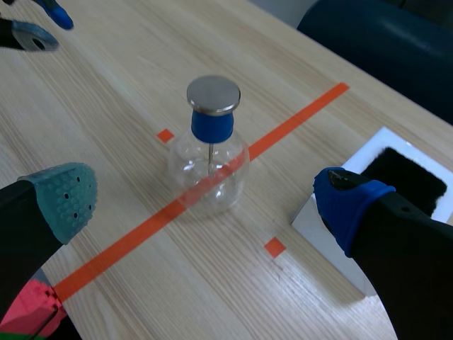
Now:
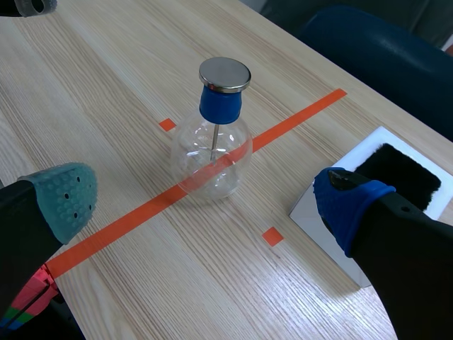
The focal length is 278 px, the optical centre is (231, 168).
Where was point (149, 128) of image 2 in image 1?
[147, 141]
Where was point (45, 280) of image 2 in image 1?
[53, 305]
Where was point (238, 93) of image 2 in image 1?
[229, 113]
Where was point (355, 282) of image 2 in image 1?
[360, 290]
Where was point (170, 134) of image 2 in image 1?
[168, 145]
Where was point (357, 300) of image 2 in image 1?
[362, 309]
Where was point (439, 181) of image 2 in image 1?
[445, 186]
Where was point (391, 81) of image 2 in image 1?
[397, 70]
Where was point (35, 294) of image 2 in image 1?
[44, 319]
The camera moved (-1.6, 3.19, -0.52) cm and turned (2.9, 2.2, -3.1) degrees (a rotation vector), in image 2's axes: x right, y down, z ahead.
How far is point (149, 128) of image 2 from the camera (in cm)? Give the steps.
Match in image 1: (147, 141)
Lens distortion: small
Corrected for the turn = (147, 141) rotated by (-2.9, -2.2, 3.1) degrees = (137, 150)
Parallax in y = 150 - 128 = 22 px
Pixels from centre = 150 - 168 = -18 px
Depth = (focal length * move down - pixels from centre * move ahead) / parallax = (278 * 3.19 - (-18) * (-0.52)) / 22 = (886.82 - 9.36) / 22 = 877.46 / 22 = 39.9 cm
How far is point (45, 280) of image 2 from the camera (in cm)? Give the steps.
Match in image 1: (53, 305)
Lens distortion: small
Corrected for the turn = (53, 305) rotated by (-2.9, -2.2, 3.1) degrees = (25, 316)
Parallax in y = 316 - 280 = 36 px
Pixels from centre = 316 - 168 = 148 px
Depth = (focal length * move down - pixels from centre * move ahead) / parallax = (278 * 3.19 - 148 * (-0.52)) / 36 = (886.82 - (-76.96)) / 36 = 963.78 / 36 = 26.8 cm
